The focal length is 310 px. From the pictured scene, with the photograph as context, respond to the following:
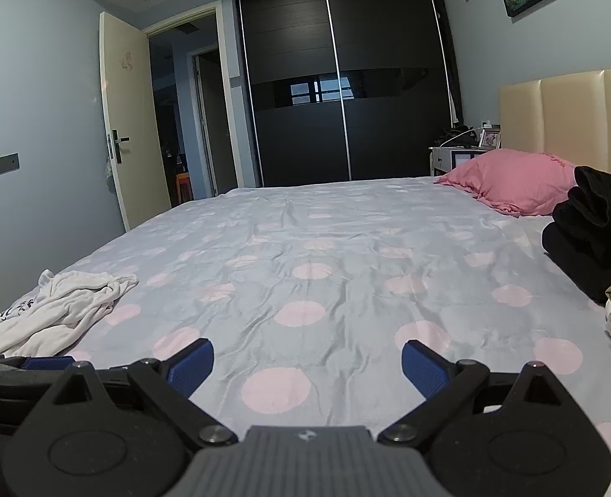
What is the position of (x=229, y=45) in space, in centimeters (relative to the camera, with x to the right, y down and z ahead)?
(-65.7, -176.7, 226.1)

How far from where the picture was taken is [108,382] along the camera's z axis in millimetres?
69

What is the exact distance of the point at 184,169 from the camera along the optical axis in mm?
4056

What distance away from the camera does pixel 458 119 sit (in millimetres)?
2299

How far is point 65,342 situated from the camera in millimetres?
388

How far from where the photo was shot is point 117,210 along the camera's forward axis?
81.64 inches

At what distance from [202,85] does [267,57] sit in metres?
1.599

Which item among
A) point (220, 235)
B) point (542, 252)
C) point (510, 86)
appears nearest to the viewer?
point (542, 252)

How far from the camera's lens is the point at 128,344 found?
40.6cm

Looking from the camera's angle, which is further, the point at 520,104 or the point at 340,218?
the point at 520,104

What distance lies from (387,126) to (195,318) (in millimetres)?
2368

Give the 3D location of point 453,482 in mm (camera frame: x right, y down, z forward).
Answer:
(26, 40, 39)

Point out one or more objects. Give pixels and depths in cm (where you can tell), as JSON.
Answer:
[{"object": "open door", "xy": [121, 123], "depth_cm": 200.9}, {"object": "crumpled white garment", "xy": [67, 308], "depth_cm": 43.5}, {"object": "beige headboard", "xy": [566, 115]}, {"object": "dark wardrobe", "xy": [344, 85], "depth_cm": 233.7}, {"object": "pink pillow", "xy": [507, 182], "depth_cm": 89.1}]

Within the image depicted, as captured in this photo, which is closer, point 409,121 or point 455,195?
point 455,195

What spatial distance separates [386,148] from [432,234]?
1931 millimetres

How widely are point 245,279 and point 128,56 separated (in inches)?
103.17

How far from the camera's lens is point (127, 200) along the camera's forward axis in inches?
82.66

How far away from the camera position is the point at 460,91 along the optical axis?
221.4 centimetres
